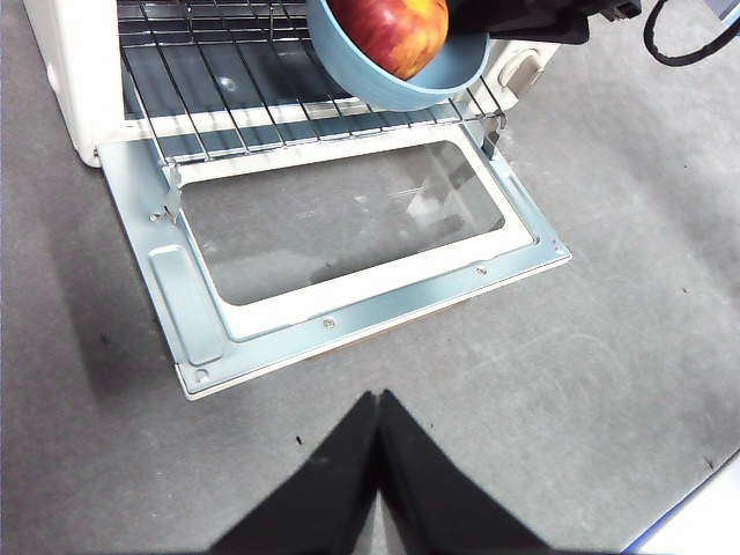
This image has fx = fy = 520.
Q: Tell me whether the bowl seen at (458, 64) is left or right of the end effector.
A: right
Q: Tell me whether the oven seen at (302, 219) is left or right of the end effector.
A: left
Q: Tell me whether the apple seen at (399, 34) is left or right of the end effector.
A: right
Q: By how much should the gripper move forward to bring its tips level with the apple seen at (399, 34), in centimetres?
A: 22.4
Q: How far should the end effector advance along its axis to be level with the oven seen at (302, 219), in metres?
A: 0.276
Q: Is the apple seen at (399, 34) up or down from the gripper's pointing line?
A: up
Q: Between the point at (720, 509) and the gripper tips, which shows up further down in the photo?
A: the point at (720, 509)
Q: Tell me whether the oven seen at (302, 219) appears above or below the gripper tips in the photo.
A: above
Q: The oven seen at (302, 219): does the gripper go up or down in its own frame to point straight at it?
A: down
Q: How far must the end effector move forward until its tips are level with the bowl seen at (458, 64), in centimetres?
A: 26.8
